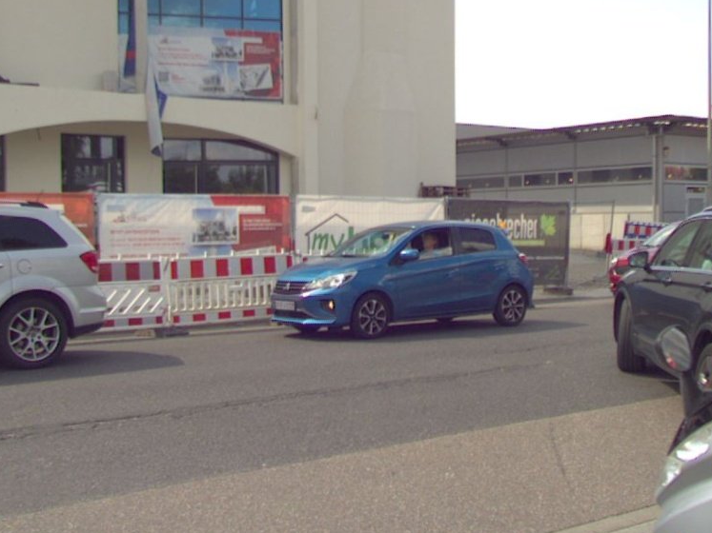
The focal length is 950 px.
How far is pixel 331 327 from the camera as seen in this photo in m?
11.6

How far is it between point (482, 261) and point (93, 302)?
5.38 metres

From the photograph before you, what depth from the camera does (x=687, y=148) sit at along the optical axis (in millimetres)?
34407

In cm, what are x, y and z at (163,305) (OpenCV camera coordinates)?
(-308, 61, 1518)

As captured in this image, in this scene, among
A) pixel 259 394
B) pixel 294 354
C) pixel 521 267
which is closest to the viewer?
pixel 259 394

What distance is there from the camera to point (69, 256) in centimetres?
979

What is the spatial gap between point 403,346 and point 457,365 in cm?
181

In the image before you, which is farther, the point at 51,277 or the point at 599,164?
the point at 599,164

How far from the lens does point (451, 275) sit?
12.5 meters

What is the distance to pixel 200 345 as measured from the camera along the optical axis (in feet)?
39.5

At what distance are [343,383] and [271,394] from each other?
2.65 feet

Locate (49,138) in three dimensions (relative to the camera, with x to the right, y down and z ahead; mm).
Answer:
(-7409, -3012, 22815)

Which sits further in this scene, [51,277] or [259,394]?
[51,277]

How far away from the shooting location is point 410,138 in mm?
26795

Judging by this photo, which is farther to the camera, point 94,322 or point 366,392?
point 94,322

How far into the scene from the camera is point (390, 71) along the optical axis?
26660mm

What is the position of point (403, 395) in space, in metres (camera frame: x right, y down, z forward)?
(0.41, 1.07, 8.16)

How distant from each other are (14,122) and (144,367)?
42.3 ft

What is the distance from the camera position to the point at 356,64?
2656cm

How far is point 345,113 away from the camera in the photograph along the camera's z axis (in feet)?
86.5

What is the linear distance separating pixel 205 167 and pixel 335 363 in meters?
15.8

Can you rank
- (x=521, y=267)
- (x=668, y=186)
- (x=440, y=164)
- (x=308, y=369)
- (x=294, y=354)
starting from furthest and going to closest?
(x=668, y=186) → (x=440, y=164) → (x=521, y=267) → (x=294, y=354) → (x=308, y=369)

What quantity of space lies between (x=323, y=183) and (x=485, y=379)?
17.4 m
